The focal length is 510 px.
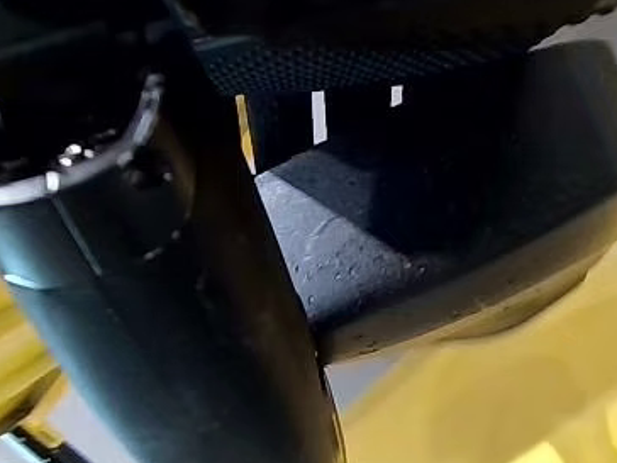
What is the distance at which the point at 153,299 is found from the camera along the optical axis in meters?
0.066

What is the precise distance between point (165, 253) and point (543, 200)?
0.054 meters

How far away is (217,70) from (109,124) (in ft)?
0.046

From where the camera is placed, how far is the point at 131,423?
7.6cm

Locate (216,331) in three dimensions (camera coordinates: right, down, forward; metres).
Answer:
(-0.013, 0.014, 0.070)

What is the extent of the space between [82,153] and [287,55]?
0.085 ft

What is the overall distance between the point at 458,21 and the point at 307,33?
0.016m

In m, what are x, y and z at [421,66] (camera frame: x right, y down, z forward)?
(0.013, -0.019, 0.063)

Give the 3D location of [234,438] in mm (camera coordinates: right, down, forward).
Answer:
(-12, 33, 79)

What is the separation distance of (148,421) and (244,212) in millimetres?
35

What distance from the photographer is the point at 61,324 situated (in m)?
0.068

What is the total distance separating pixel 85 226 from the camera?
0.194 feet

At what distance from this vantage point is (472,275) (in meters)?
0.074

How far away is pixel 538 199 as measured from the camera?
0.247 ft

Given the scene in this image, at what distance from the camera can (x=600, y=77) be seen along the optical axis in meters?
0.084

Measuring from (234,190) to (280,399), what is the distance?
0.034 meters

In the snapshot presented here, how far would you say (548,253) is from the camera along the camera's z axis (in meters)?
0.076

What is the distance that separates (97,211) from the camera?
0.192 feet
